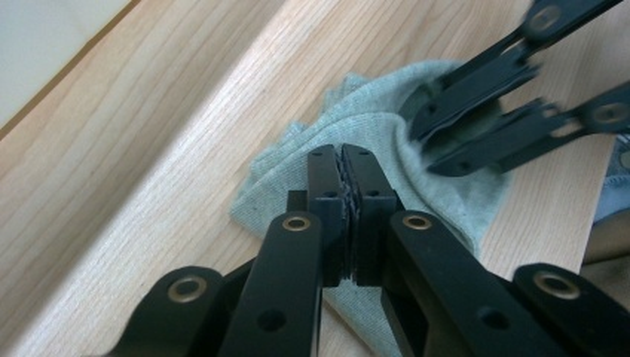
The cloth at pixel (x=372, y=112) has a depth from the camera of 10.5 centimeters.
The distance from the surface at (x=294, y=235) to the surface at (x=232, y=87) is 7.9 centimeters.
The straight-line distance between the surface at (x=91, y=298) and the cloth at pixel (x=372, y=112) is 10.5 centimeters.
